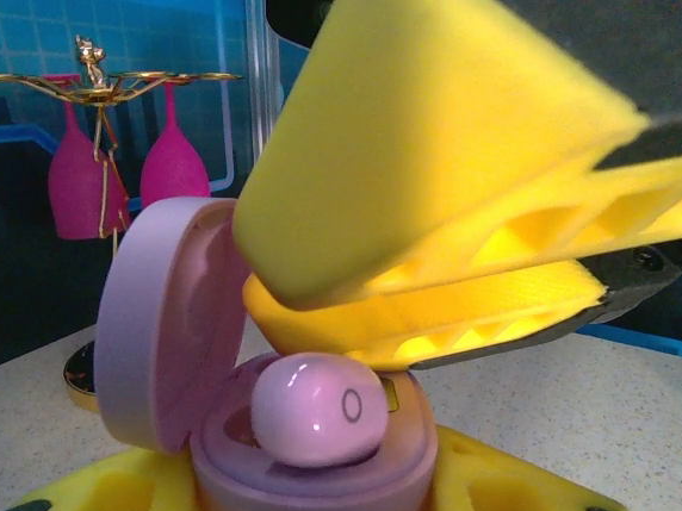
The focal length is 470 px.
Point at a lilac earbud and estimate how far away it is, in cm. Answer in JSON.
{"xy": [317, 404], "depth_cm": 5.7}
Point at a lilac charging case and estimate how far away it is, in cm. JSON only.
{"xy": [172, 390], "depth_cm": 6.5}
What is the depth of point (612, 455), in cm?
38.8
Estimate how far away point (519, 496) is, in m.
0.070
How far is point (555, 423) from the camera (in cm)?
42.7
